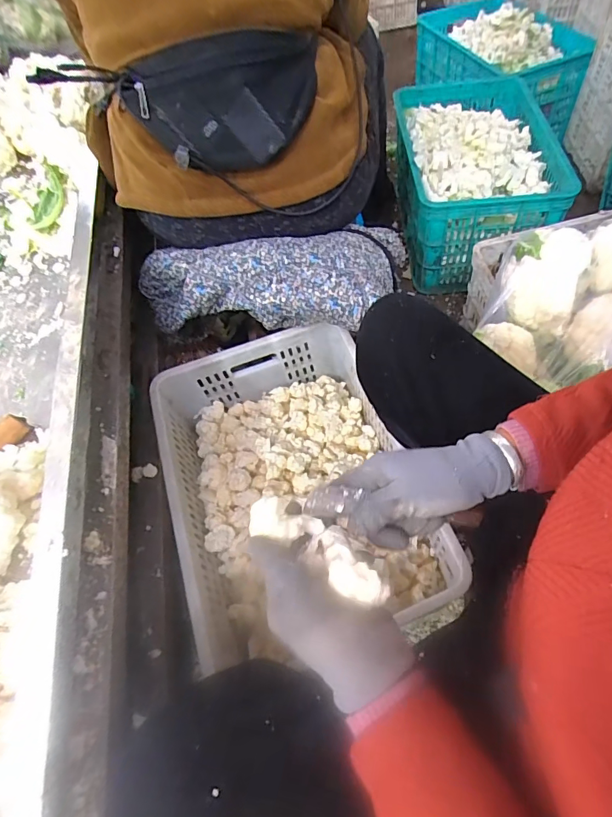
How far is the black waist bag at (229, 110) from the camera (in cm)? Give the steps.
Edge pixels: (117, 90), (317, 90)
Real span ~ 27.8 cm
Span in the image = 317 - 117 = 200 px
Focal length ~ 430 px
Depth = focal length * real span / span in the image = 430 * 27.8 / 200 = 59.8 cm
